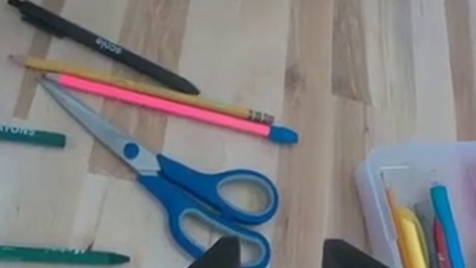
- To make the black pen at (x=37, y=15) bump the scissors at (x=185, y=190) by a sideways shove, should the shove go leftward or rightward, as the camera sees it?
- rightward
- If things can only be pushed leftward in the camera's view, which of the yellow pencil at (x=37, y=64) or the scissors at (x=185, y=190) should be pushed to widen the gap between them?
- the yellow pencil
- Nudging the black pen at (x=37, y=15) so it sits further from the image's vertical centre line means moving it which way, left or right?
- left
